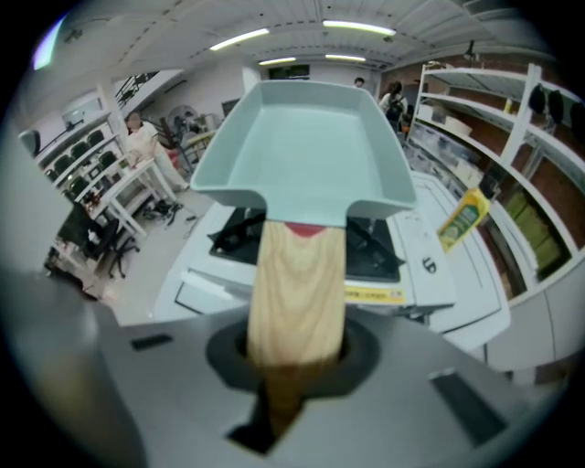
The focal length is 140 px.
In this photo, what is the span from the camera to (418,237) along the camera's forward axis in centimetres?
14.9

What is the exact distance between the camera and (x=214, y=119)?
4034 mm

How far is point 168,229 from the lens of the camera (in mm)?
1422

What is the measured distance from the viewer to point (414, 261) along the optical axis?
0.131 metres

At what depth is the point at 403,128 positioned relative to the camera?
88.87 inches
